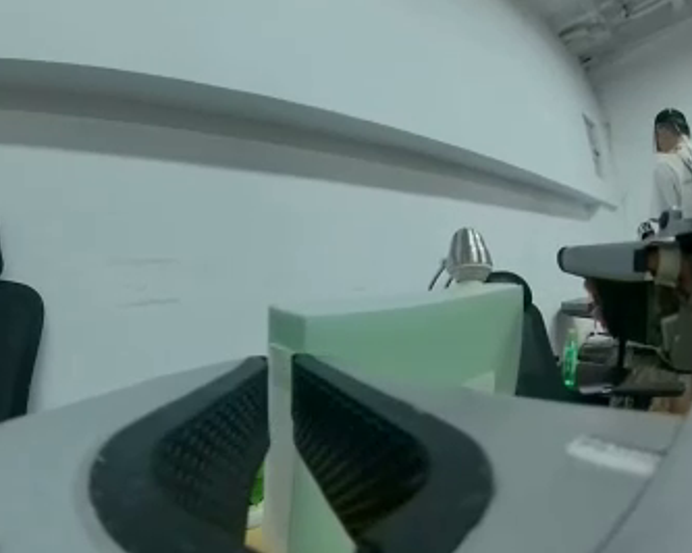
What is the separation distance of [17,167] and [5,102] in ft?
0.596

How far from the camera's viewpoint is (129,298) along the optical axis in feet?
2.089

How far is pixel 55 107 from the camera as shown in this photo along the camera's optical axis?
1.541ft

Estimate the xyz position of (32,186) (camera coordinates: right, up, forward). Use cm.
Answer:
(-71.2, 17.6, 47.0)

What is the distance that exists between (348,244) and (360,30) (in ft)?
2.308

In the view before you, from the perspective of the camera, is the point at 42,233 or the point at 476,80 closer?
the point at 42,233

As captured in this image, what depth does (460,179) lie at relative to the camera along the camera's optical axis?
4.407ft

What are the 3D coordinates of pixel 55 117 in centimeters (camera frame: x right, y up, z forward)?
(-68.9, 35.9, 47.6)

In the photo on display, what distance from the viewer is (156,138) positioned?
63.7 cm

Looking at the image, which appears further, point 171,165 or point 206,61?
point 171,165

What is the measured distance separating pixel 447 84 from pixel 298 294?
0.968 metres

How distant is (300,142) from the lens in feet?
2.885

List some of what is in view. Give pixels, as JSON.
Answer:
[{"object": "box", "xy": [429, 329]}]

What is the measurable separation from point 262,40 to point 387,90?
1.401 feet

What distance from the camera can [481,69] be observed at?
1242 mm

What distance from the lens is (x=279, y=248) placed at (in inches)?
33.87

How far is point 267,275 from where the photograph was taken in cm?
84.4

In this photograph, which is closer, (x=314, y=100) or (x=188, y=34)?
(x=188, y=34)
